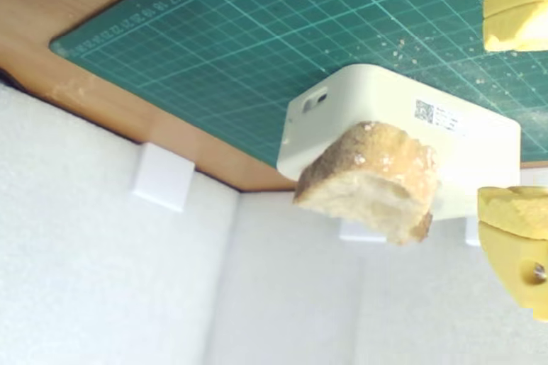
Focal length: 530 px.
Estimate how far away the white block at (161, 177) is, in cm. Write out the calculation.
True size ≈ 6.2 cm
Edges: (152, 201), (171, 152)
Size in the image = √((171 − 152)² + (201 − 152)²) = 53 px
Depth = focal length × true size / size in the image = 530 × 6.2 / 53 = 62.0 cm
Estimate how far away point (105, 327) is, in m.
0.58
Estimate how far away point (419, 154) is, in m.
0.29
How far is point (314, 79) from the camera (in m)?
0.38
